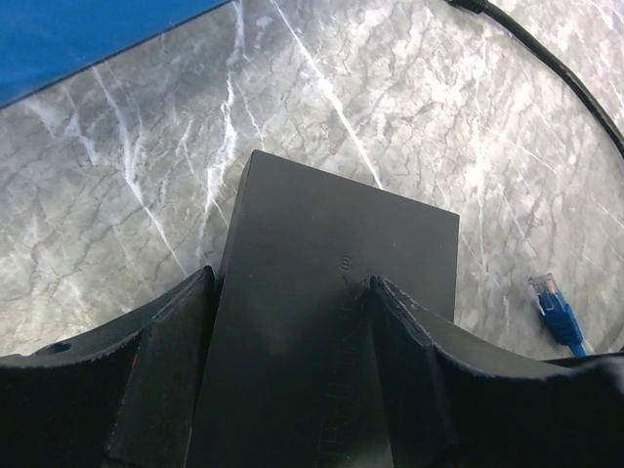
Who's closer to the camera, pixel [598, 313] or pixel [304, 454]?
Pixel [304, 454]
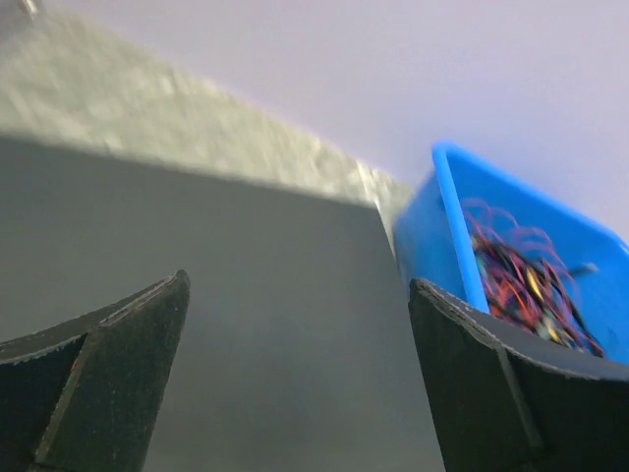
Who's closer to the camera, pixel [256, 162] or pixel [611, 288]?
Pixel [256, 162]
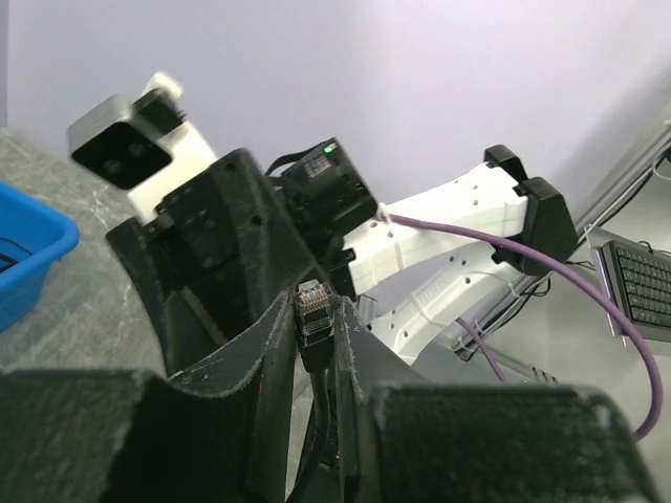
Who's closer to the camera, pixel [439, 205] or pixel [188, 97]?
Pixel [439, 205]
